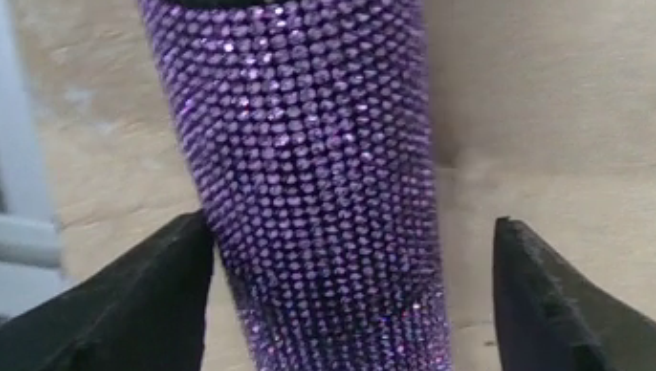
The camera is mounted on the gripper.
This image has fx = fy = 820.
> At what distance from the camera does the purple glitter microphone at 308,111 appear? No need to be exact.
approx. 11 cm
> Along the viewing direction, how far away is the point at 547,282? No need to be exact.
approx. 11 cm
> Give me the range from the camera to the point at 473,249. No need to be exact.
approx. 18 cm
> Find the distance between the point at 92,161 and the camera. No need to be exact.
approx. 18 cm
> distance from camera to the point at 370,253? No need to be exact.
approx. 13 cm
> How far does the point at 641,272 lie from the point of view of this shot? No need to be exact.
approx. 17 cm
> What's the distance between the purple glitter microphone at 308,111 and the point at 473,249? No need to be exact.
approx. 8 cm
